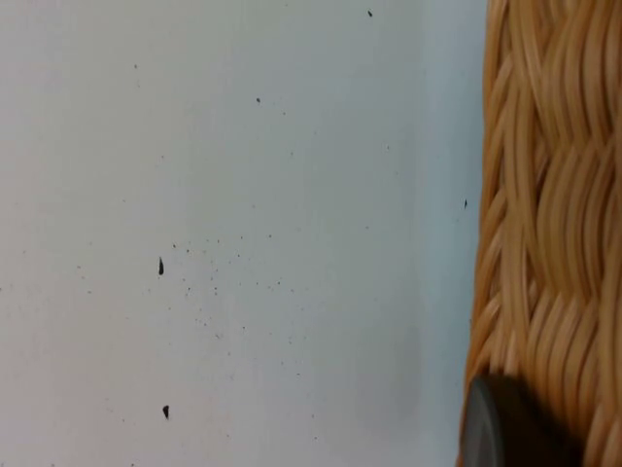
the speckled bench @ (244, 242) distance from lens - 23 cm.
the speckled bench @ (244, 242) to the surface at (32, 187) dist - 8 cm.
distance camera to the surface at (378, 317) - 27 cm.
